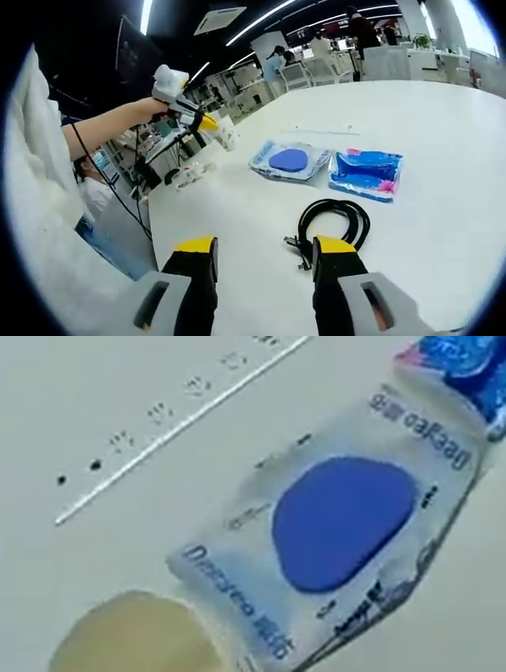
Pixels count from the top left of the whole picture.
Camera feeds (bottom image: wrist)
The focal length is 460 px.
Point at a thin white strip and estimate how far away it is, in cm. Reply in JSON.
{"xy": [185, 423], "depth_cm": 37.9}
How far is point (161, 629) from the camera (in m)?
0.133
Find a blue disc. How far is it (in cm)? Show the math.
Position in the image: (331, 529)
Edge pixels: (300, 478), (376, 553)
Size in pixels = sqrt((376 - 300)^2 + (553 - 478)^2) = 107 px
Physical size ≈ 7.2 cm
Depth = focal length * physical size / size in pixels = 460 * 7.2 / 107 = 31.0 cm
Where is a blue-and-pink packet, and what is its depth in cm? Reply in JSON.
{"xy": [480, 365], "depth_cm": 32.4}
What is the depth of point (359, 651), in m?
0.258
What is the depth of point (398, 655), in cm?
25.2
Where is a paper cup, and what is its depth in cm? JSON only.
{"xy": [118, 664], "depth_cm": 13.3}
